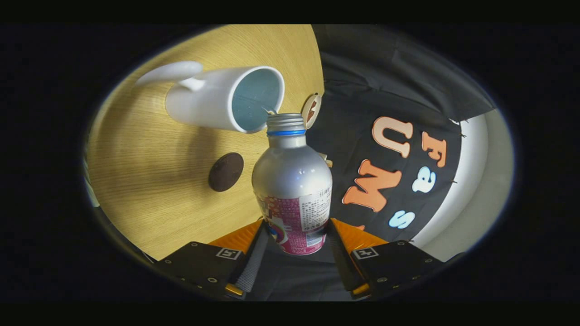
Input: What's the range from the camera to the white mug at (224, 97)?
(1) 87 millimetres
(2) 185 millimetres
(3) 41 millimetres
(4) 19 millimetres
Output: 1
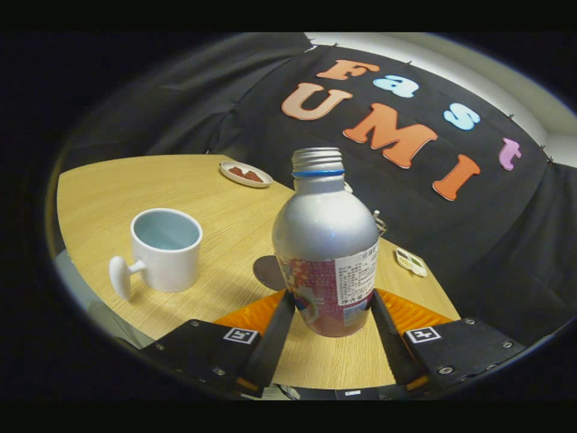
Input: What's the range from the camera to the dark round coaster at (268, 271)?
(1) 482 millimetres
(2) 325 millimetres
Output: 2
